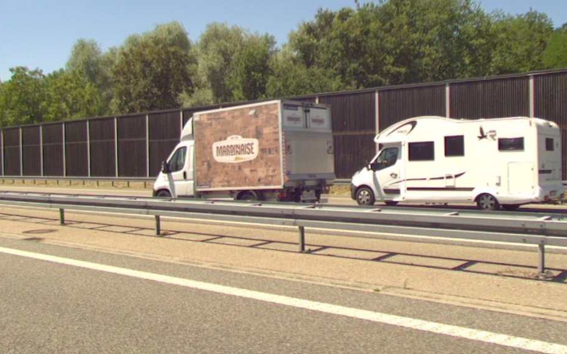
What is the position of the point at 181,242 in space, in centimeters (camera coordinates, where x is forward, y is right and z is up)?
(1224, -203, -126)

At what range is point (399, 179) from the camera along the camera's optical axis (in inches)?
529

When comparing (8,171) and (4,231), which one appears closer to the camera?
(4,231)

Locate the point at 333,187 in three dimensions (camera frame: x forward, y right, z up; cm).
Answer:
(1413, 115, -23)

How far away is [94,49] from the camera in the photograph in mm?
75148

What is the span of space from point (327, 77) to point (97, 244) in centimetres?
2977

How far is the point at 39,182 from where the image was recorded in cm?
5204

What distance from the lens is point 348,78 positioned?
141 feet

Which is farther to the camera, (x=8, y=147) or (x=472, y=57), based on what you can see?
(x=8, y=147)

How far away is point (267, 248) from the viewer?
11.2 metres

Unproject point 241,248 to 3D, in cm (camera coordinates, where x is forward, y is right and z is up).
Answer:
(1112, -75, -126)

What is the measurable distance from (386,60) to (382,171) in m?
34.1

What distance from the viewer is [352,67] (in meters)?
43.3

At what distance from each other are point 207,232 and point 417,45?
122 ft

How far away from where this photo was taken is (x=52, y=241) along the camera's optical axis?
12.8 m

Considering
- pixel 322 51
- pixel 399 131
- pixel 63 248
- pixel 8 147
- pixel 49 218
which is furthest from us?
pixel 8 147

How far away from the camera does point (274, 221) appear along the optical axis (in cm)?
1045

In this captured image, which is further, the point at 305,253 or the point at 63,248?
the point at 63,248

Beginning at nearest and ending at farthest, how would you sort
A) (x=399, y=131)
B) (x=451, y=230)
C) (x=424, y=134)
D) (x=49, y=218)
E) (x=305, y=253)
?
1. (x=451, y=230)
2. (x=305, y=253)
3. (x=399, y=131)
4. (x=424, y=134)
5. (x=49, y=218)

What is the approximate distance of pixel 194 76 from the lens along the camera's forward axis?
5132 cm

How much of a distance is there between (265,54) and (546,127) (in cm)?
2613

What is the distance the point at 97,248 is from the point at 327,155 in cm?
551

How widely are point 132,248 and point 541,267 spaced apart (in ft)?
22.7
